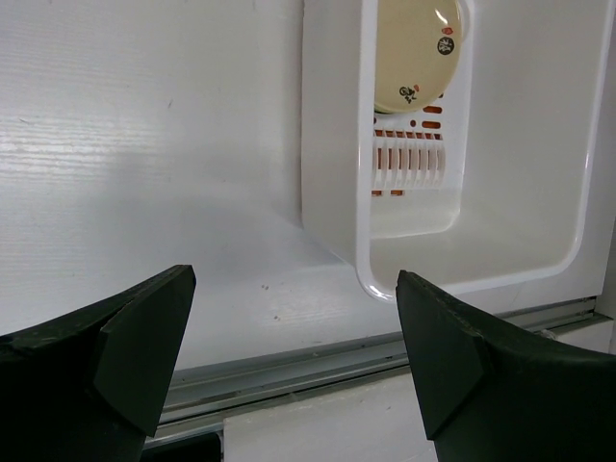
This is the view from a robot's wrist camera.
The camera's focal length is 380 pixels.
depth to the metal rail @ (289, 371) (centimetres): 47.3
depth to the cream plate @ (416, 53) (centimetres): 39.0
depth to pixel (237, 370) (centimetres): 43.8
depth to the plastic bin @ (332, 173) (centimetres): 31.4
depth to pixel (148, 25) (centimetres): 33.4
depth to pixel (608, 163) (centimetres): 67.7
